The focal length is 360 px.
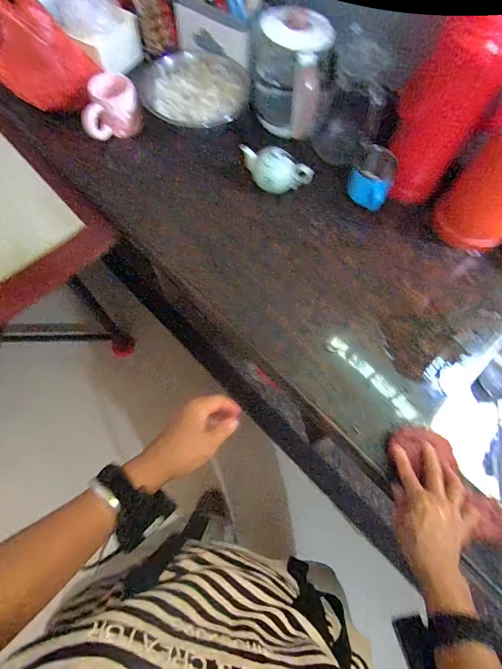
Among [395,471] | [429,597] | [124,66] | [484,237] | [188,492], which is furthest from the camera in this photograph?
[188,492]

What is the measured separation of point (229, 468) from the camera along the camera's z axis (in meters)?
1.288

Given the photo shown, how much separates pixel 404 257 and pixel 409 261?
14 mm

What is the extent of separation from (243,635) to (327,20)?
912mm

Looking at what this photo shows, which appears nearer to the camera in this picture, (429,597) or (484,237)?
(429,597)

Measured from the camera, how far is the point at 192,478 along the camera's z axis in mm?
1245

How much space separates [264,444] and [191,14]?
4.094 ft

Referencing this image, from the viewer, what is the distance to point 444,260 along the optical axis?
0.710 meters

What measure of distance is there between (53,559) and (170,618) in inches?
5.72

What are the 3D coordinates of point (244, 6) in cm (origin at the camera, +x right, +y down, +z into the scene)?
(-1.4, -65.4, 71.5)

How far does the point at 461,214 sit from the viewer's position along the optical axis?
0.692m

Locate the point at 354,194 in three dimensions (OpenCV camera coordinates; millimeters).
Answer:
(202, -274, 705)

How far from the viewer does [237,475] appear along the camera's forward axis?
1.275 meters

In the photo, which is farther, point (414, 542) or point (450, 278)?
point (450, 278)

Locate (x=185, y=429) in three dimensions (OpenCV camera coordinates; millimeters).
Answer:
(-75, 110, 413)

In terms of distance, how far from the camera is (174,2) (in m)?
0.788

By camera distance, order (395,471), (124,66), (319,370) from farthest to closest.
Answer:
1. (124,66)
2. (319,370)
3. (395,471)

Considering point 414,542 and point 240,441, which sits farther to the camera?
point 240,441

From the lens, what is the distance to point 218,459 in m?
1.294

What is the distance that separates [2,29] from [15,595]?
912mm

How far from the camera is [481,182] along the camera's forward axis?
2.119 feet

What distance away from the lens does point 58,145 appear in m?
0.839

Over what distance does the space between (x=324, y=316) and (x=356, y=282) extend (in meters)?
0.088
